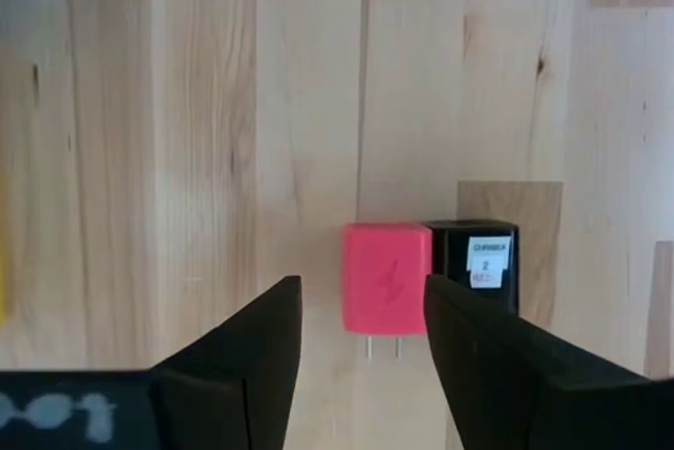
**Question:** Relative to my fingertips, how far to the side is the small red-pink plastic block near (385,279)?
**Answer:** From here, 0.4 in to the right.

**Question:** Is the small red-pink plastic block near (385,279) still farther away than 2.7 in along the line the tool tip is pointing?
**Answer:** no

